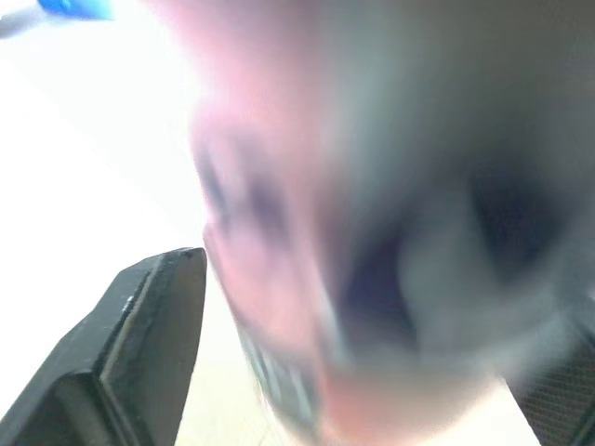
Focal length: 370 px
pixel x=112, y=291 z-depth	2.4 inches
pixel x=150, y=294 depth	2.3 inches
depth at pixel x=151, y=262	2.7 inches
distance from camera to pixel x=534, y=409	2.5 inches
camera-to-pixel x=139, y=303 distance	2.2 inches
